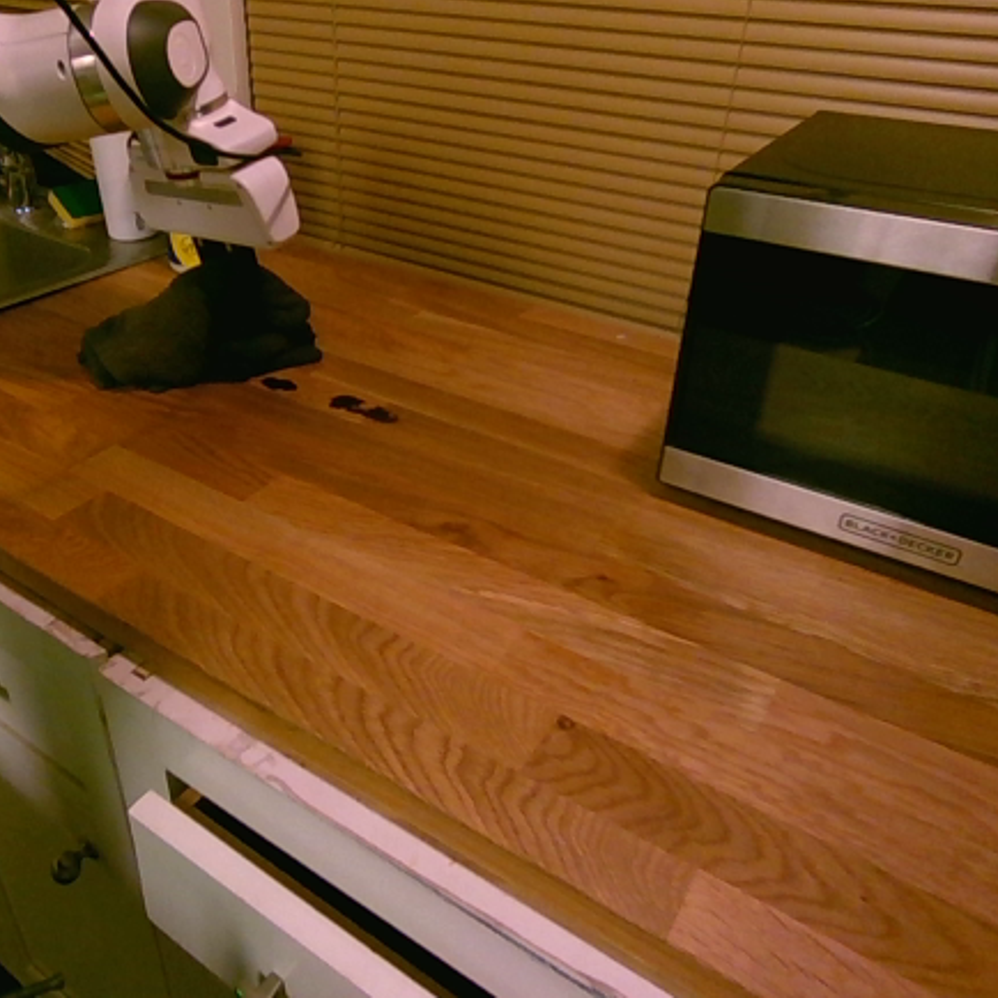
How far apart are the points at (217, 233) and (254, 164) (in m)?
0.092
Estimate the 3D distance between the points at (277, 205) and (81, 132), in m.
0.165
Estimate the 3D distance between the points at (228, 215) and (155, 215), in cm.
11.8
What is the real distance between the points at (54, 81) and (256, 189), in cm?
17.4
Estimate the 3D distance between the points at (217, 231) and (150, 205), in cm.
9.7
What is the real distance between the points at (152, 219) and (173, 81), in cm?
24.0
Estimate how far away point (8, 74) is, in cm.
66.3
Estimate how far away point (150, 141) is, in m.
0.777
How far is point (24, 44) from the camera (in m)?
0.659
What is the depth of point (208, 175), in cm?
77.7
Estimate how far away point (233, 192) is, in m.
0.788
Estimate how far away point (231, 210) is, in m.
0.801
